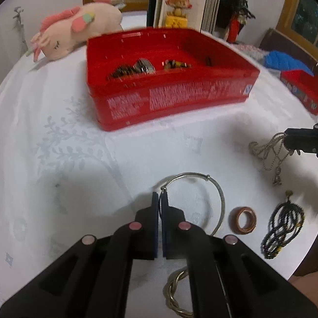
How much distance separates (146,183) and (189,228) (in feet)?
0.25

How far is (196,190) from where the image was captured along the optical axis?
145mm

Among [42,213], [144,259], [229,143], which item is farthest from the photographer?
[229,143]

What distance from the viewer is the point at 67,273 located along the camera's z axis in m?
0.04

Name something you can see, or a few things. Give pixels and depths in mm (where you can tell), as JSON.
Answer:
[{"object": "thin silver bangle", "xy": [220, 193]}, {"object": "brown ring", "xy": [243, 220]}, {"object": "black bead bracelet", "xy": [283, 225]}, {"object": "red box", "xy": [171, 102], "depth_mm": 171}, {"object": "red lid", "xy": [305, 91]}, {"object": "pink plush toy", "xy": [78, 29]}]

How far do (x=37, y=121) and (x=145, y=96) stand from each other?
0.19 metres

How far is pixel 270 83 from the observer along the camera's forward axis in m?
0.29

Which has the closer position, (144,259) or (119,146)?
(144,259)

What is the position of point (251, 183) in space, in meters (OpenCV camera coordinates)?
(0.108, 0.028, 0.151)

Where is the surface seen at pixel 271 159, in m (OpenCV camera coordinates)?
(0.157, 0.001, 0.168)

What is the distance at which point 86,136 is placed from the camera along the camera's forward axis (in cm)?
17.0

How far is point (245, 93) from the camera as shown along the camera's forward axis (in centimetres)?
20.0

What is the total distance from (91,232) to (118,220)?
3.0cm

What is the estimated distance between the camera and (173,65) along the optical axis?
242 millimetres

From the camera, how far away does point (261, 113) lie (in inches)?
8.45

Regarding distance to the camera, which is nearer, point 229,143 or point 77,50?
point 229,143

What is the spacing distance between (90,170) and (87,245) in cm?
10.1

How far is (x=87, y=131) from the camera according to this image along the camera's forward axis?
0.567 ft
